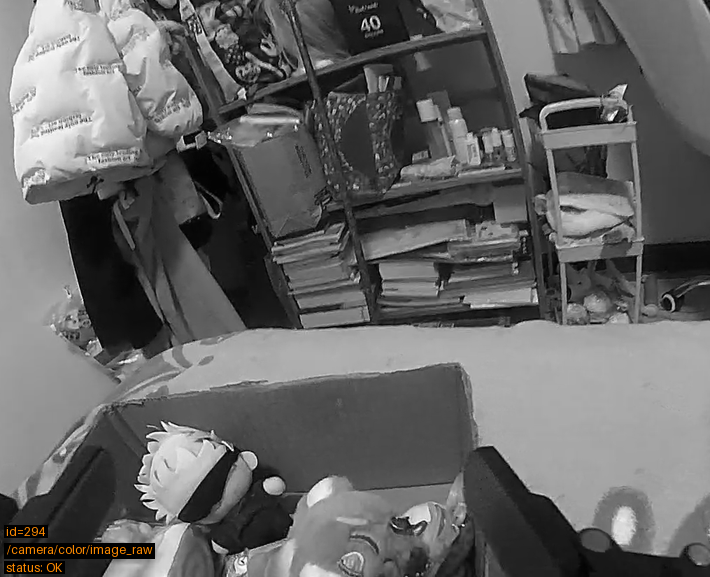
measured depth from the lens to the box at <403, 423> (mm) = 243
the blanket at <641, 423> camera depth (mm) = 267
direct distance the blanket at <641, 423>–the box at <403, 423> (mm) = 198
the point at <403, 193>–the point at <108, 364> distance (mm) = 934
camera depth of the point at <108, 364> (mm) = 1087
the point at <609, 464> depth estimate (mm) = 248
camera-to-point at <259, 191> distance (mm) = 1017
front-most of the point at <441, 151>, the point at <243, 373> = point at <243, 373>
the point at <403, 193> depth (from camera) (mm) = 989
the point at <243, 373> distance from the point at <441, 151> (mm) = 772
